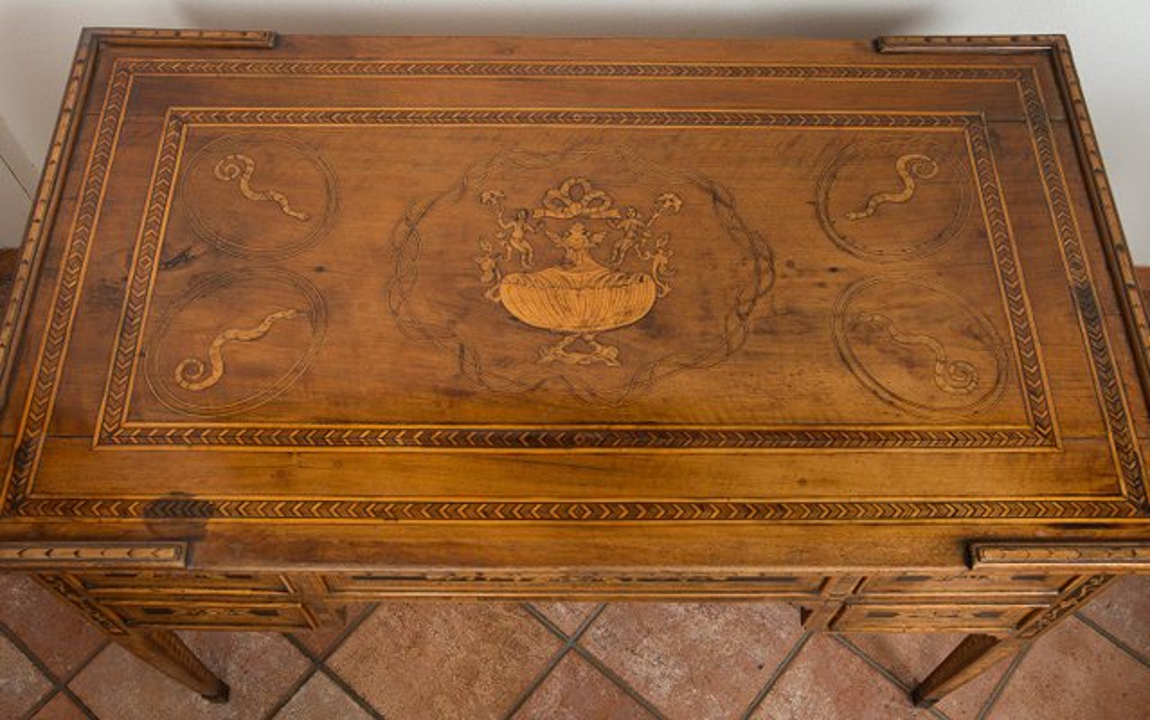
> Length of the desk drawer front at (573, 585), in millimeters? Digits only.
550
